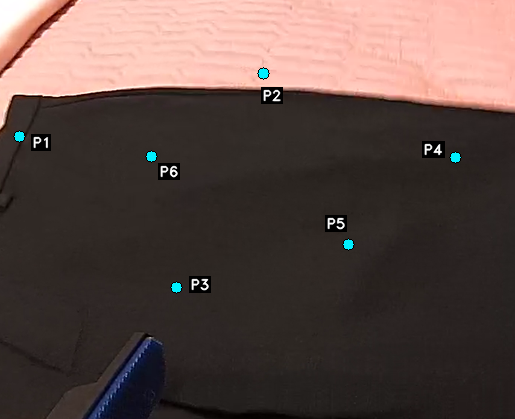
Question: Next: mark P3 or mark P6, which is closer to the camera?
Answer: The closer one is mark P3.

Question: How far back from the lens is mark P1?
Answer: About 36.7cm from the camera.

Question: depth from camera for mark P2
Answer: Approximately 37.8cm.

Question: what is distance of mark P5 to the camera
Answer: Looks like 24.2cm.

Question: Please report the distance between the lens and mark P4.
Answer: I'd say 24.6cm.

